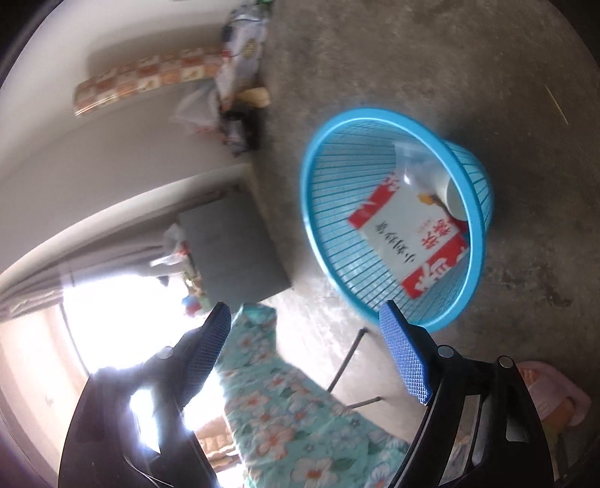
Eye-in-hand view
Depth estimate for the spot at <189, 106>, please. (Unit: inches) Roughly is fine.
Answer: 34 in.
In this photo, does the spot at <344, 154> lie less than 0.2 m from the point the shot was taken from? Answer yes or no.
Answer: No.
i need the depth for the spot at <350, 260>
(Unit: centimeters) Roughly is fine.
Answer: 34 cm.
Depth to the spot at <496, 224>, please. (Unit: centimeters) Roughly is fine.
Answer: 27 cm.
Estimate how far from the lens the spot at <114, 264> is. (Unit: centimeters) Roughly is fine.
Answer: 103 cm.
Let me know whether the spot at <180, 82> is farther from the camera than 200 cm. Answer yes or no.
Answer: No.
